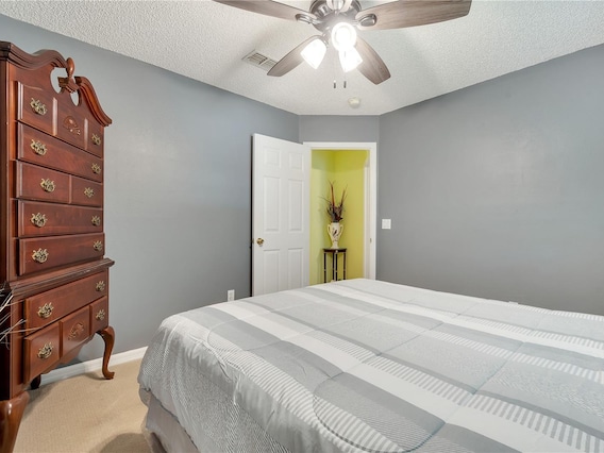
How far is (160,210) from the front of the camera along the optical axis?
2586 mm

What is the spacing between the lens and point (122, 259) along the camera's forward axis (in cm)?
238

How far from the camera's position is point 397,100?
3.08m

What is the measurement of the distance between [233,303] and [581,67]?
9.95 ft

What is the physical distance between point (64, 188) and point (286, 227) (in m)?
2.13

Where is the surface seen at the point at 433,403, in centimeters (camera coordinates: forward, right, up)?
(70, 32, -43)

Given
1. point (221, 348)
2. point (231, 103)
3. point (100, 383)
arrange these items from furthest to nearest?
point (231, 103) → point (100, 383) → point (221, 348)

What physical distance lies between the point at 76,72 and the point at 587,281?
410 cm

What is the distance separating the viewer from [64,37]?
2138 mm

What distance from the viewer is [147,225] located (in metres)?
2.51

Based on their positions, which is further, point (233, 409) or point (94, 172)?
point (94, 172)

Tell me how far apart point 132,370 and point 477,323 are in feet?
7.80

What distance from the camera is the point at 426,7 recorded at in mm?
1326

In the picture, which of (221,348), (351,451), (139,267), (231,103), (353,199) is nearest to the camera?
(351,451)

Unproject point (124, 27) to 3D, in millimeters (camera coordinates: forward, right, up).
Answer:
(2017, -1188, 1344)

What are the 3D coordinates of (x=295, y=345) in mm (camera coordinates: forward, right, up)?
(1041, -22, -423)

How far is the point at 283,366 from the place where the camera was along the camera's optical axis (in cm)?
89

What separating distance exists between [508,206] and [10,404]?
11.1ft

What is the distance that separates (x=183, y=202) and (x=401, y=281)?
97.0 inches

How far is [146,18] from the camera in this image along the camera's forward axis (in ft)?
6.32

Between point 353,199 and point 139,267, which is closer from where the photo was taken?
point 139,267

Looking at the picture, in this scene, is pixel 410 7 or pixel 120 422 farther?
pixel 120 422

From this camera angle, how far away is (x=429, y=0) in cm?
127
